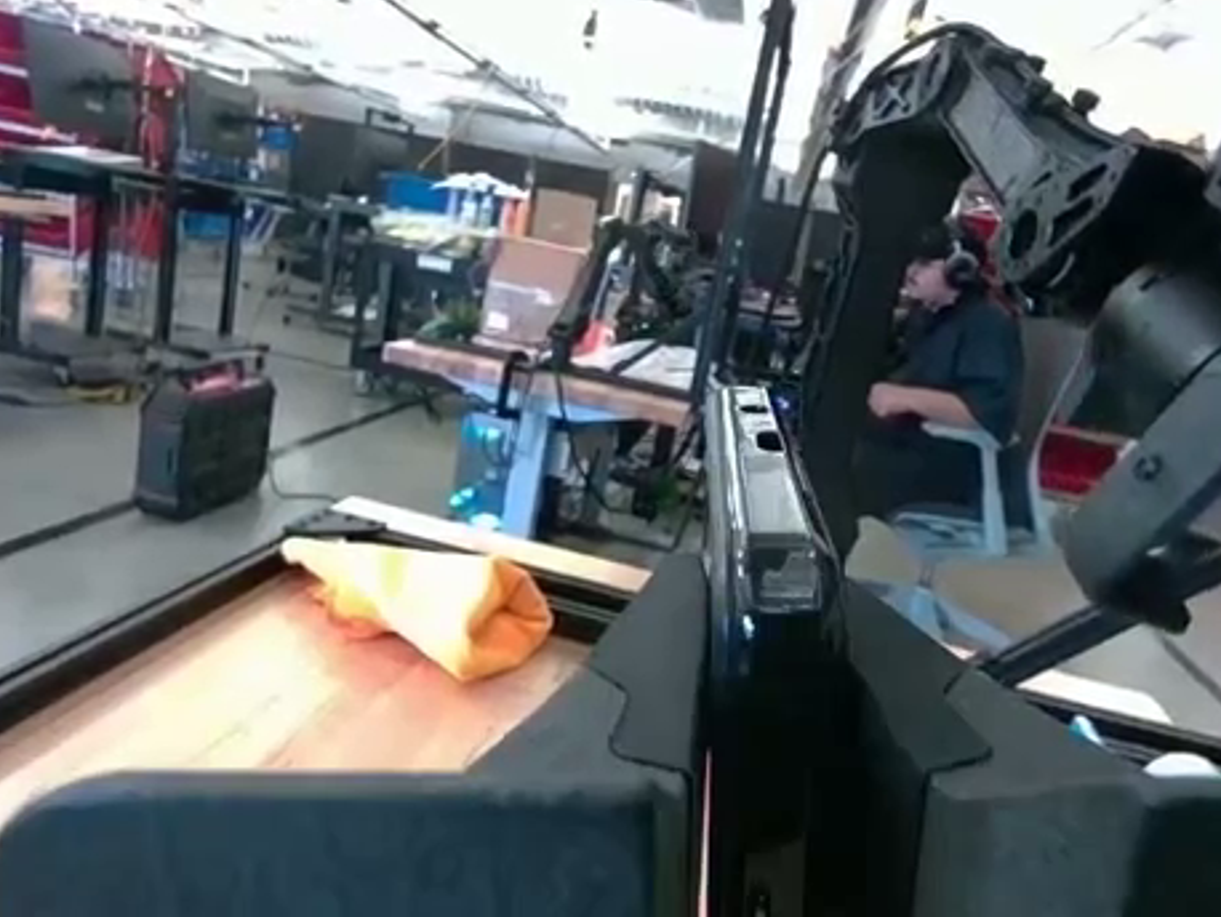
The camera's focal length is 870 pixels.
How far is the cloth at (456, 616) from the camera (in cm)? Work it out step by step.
Actual size ≈ 16.3 cm
Edges: (323, 602), (551, 627)
Size in the image = √((551 − 323)² + (627 − 602)²) = 229 px
Depth = focal length × actual size / size in the image = 870 × 16.3 / 229 = 61.9 cm
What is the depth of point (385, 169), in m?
4.796
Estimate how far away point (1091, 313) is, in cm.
29.1
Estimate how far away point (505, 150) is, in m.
4.832
